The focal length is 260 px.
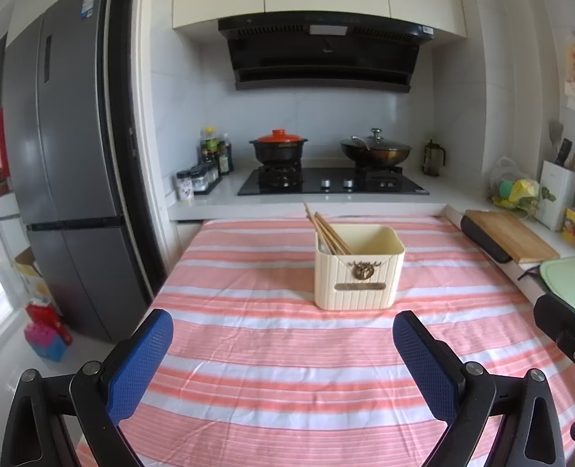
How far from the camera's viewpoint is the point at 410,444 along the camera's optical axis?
0.228 m

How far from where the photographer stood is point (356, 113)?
4.105 ft

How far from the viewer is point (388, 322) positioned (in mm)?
444

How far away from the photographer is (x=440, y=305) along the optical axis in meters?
0.463

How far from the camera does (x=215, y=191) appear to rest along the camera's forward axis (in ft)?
3.357

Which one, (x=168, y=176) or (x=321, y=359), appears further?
(x=168, y=176)

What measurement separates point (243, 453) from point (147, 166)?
2.695ft

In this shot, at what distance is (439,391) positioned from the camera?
0.214ft

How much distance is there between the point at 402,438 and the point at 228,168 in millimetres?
1284

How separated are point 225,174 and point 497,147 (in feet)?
4.270

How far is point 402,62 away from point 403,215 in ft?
2.553

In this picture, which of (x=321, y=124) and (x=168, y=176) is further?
(x=321, y=124)

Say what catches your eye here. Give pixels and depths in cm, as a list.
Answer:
- fridge (63,160): 73.9 cm
- cream ribbed utensil holder (358,275): 44.4 cm
- gas hob (333,183): 106.2 cm
- red lid (279,136): 104.2 cm
- pink-and-white striped tablecloth (284,372): 36.2 cm
- lidded wok (375,149): 94.4 cm

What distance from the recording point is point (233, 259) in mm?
658

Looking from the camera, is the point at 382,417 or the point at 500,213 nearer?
the point at 382,417

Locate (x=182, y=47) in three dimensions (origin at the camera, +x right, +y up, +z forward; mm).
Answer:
(-459, 829, 879)

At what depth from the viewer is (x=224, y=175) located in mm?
1275

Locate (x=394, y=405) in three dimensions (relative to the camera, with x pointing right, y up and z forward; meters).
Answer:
(0.154, -0.243, 0.289)
